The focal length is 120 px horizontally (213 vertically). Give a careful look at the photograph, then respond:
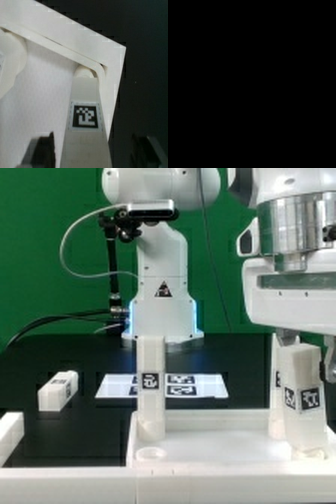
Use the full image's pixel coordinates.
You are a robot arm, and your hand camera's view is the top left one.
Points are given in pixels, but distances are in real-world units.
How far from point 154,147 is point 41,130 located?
0.17 meters

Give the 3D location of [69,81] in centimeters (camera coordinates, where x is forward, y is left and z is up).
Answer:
(18.7, 2.5, 0.1)

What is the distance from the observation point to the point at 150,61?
0.644ft

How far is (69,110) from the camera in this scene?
3.92 inches

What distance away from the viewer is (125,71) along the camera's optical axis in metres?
0.20

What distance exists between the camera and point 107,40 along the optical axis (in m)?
0.16

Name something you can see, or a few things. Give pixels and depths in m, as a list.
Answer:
- panel [45,90]: 0.186 m

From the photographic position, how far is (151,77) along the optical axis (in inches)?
7.88

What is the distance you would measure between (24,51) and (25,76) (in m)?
0.03

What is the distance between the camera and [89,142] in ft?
0.27

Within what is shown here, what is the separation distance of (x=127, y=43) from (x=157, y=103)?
8.5 centimetres

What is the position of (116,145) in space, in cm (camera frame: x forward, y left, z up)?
(21.3, -5.6, -6.3)

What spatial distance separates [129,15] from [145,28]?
2.9 cm

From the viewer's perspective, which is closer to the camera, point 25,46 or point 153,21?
point 25,46

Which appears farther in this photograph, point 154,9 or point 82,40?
point 154,9

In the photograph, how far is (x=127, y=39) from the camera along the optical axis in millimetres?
187

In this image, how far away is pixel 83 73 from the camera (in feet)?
0.53

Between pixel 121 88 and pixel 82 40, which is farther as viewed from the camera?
pixel 121 88
